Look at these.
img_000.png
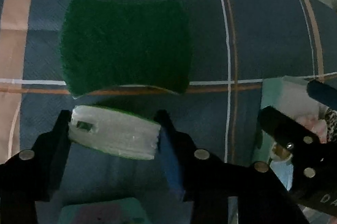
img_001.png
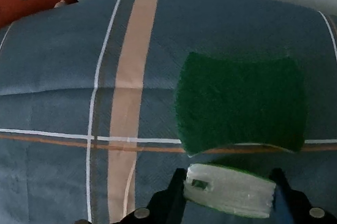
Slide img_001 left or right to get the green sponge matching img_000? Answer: Left
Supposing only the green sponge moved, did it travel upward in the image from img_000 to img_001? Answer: No
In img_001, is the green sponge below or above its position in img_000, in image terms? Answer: Below
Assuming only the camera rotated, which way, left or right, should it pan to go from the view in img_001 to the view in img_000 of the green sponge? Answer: Right
